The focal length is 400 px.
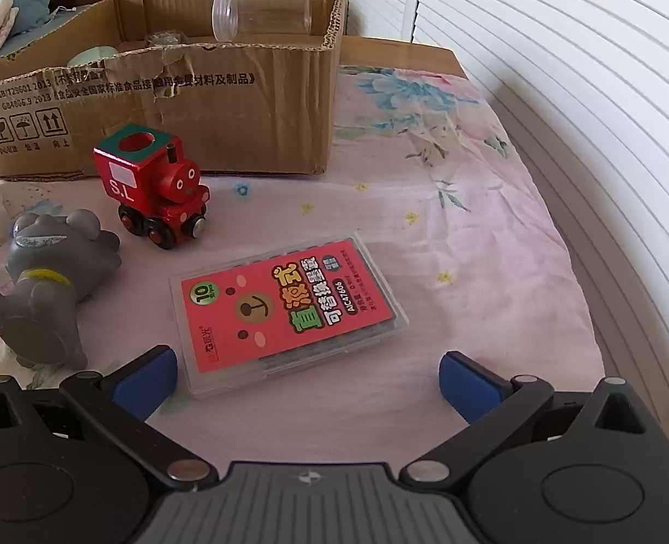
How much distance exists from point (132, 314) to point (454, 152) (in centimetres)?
20.9

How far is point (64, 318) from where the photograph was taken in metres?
0.129

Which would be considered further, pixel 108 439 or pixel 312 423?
pixel 312 423

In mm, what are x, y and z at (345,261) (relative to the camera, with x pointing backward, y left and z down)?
(-176, -5, -5)

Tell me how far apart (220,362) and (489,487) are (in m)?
0.111

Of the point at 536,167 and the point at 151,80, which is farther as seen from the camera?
the point at 536,167

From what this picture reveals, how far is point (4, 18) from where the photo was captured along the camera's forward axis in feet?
2.133

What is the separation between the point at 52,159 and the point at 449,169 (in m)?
0.251

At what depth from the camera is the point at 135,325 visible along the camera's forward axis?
15.8 centimetres

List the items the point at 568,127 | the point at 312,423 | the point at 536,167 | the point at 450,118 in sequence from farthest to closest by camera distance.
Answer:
the point at 536,167, the point at 568,127, the point at 450,118, the point at 312,423

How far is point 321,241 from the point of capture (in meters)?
0.188

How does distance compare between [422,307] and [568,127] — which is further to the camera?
[568,127]

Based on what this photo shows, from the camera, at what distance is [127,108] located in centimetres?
18.2

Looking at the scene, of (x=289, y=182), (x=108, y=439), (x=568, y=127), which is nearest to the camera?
(x=108, y=439)

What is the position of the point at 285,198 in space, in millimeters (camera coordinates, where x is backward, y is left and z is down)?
(-213, 26, -39)

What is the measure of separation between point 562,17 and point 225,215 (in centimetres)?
38.9

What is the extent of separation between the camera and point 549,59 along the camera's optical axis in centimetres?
34.9

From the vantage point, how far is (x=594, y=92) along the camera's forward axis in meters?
0.300

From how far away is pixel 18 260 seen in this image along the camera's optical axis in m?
0.131

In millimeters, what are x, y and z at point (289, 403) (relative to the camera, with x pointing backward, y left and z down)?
(-143, 16, 48)

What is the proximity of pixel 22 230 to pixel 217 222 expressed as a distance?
9.8 centimetres

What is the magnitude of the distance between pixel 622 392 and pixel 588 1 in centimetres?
38.5

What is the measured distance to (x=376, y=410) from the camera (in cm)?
14.3
